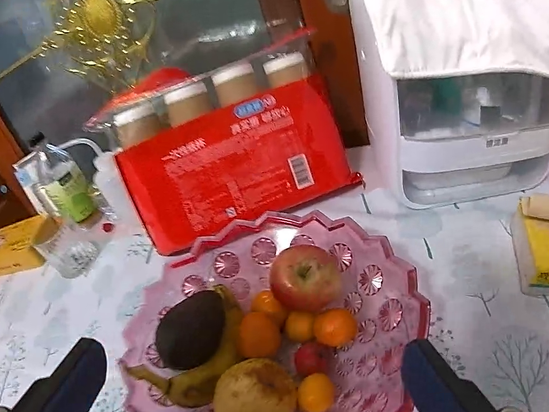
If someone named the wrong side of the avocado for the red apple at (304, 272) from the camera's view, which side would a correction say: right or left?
Right.
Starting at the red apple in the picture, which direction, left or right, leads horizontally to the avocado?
Left.
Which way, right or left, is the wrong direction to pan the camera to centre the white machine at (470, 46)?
Left.
